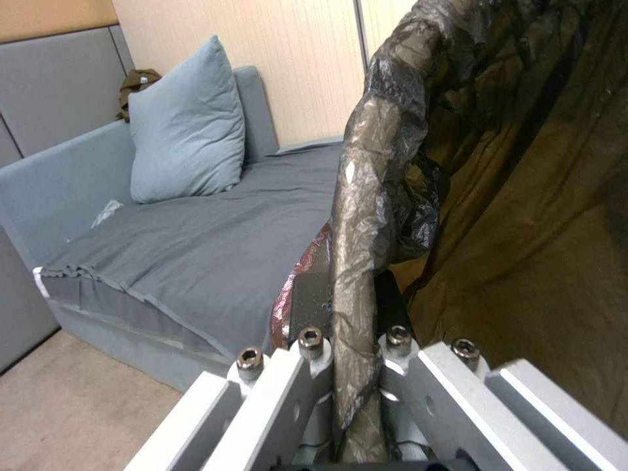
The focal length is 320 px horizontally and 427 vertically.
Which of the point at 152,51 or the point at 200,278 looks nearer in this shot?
the point at 200,278

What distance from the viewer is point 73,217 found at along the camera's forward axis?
1.225 m

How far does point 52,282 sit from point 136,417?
0.453 metres

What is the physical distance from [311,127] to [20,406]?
3.656 feet

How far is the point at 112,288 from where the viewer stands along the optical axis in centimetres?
71.3

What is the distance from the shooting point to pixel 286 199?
2.544 ft

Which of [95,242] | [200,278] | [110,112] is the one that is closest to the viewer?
[200,278]

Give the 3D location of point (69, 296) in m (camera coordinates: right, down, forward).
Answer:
(-0.693, 0.119, 0.899)

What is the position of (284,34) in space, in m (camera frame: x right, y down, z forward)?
(-0.095, -0.522, 1.073)

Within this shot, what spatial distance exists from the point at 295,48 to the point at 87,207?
0.942 metres

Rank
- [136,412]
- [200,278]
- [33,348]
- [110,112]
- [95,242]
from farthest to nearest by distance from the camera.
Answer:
1. [110,112]
2. [33,348]
3. [95,242]
4. [136,412]
5. [200,278]

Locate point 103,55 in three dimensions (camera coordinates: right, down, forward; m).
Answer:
(-0.952, -0.633, 1.433)

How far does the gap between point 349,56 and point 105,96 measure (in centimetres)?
116.6

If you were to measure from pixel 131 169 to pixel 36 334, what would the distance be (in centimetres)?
59.3

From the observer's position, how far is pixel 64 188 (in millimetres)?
1226

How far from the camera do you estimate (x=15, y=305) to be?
1.185 meters

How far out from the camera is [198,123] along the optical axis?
1070 millimetres

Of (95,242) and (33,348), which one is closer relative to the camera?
(95,242)

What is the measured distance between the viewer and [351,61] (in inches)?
39.41

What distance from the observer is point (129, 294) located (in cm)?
66.5

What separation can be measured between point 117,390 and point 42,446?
17.2 centimetres

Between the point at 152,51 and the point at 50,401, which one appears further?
the point at 152,51

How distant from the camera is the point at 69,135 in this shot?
4.428 feet
